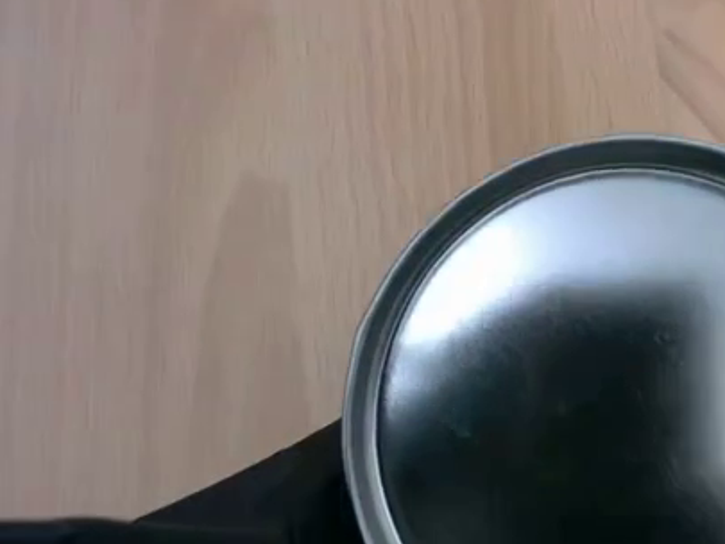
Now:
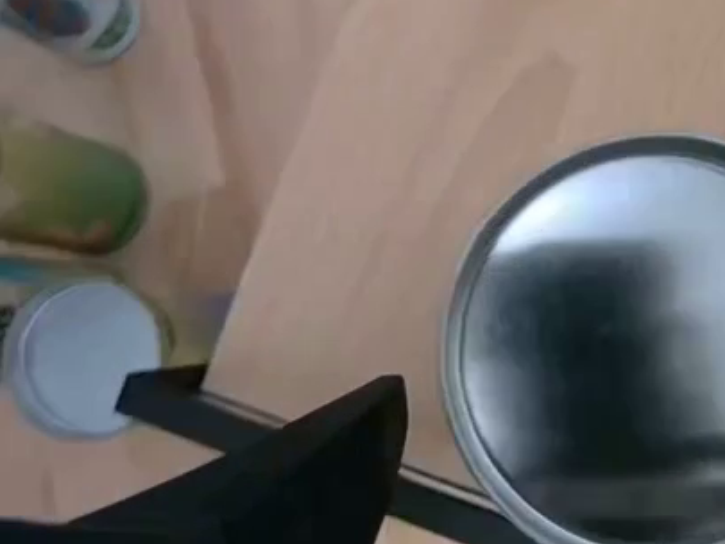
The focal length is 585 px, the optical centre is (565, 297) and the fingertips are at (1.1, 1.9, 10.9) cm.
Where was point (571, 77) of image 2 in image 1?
[284, 195]
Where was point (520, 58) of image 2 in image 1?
[216, 194]
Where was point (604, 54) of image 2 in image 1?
[305, 150]
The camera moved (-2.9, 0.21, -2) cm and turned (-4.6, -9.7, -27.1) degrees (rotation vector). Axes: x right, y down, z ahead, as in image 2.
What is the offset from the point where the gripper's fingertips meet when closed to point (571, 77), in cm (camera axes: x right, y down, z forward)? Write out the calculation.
Match in image 1: (284, 195)
Lens distortion: small
With the camera's turn undone = (284, 195) rotated by (4.6, 9.7, 27.1) degrees = (473, 63)
Parallax in x = 473 - 571 = -98 px
Pixels from centre = 473 - 565 = -92 px
Depth = (focal length * move right - pixels from centre * move ahead) / parallax = (585 * (-2.9) - (-92) * (-2)) / (-98) = (-1696.5 - 184) / (-98) = -1880.5 / (-98) = 19.2 cm
Right of the camera = (x - centre x) * depth / focal length = (571 - 565) * 19.2 / 585 = 0.2 cm
Down from the camera = (y - centre y) * depth / focal length = (77 - 297) * 19.2 / 585 = -7.2 cm
Offset = (right, down, depth) - fingertips = (0.2, -7.2, 19.2) - (1.1, 1.9, 10.9) = (-0.9, -9.1, 8.3) cm
Is that point where the fingertips would close? no
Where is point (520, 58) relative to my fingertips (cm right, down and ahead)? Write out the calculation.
Match in image 1: (216, 194)
Lens distortion: small
With the camera's turn undone = (216, 194) rotated by (4.6, 9.7, 27.1) degrees = (418, 36)
Parallax in x = 418 - 520 = -102 px
Pixels from centre = 418 - 565 = -147 px
Depth = (focal length * move right - pixels from centre * move ahead) / parallax = (585 * (-2.9) - (-147) * (-2)) / (-102) = (-1696.5 - 294) / (-102) = -1990.5 / (-102) = 19.5 cm
Right of the camera = (x - centre x) * depth / focal length = (520 - 565) * 19.5 / 585 = -1.5 cm
Down from the camera = (y - centre y) * depth / focal length = (58 - 297) * 19.5 / 585 = -8.0 cm
Offset = (right, down, depth) - fingertips = (-1.5, -8.0, 19.5) - (1.1, 1.9, 10.9) = (-2.6, -9.9, 8.6) cm
Is that point where the fingertips would close? no
